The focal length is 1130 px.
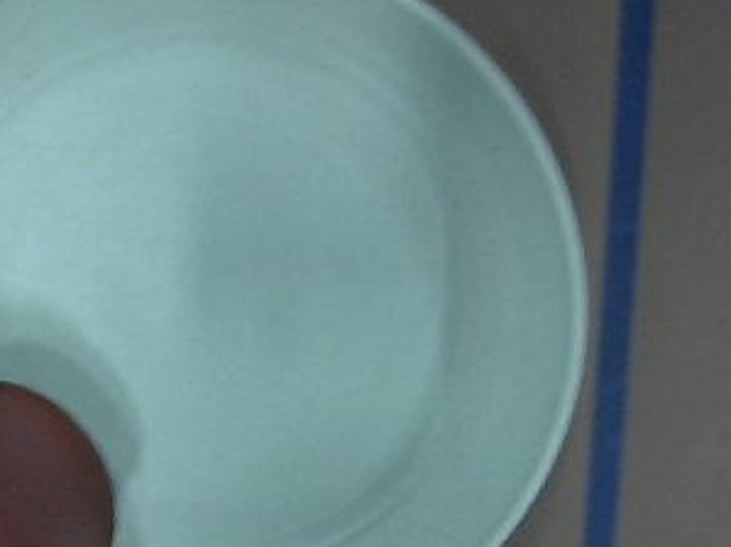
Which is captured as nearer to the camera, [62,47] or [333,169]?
[62,47]

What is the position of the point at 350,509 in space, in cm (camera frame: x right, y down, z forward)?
(-0.4, 6.9, 32.6)

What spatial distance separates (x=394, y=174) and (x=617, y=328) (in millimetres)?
81

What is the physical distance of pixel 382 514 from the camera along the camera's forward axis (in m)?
0.326

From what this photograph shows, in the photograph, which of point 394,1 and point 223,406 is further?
point 223,406

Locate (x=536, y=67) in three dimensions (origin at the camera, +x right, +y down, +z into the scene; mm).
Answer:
(48, -58, 324)

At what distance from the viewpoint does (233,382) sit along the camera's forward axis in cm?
31.9

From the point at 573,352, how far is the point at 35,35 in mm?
164

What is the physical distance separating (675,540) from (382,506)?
0.092 meters

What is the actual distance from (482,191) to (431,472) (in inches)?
3.20

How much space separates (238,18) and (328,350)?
0.311 ft

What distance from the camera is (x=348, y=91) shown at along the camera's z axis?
1.019ft

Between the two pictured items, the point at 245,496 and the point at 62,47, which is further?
the point at 245,496

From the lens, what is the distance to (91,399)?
313 millimetres

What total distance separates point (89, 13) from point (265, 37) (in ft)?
0.152

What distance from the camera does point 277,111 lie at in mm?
311

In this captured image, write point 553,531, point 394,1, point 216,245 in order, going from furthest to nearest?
point 553,531
point 216,245
point 394,1

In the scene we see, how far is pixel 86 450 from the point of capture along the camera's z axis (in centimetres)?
28.9

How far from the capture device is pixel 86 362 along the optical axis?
1.023 feet

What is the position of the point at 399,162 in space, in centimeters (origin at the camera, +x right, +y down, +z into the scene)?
(0.9, -3.1, 31.6)

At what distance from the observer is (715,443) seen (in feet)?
1.131

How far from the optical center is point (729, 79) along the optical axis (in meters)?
0.332

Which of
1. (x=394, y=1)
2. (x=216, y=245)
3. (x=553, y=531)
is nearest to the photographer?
(x=394, y=1)
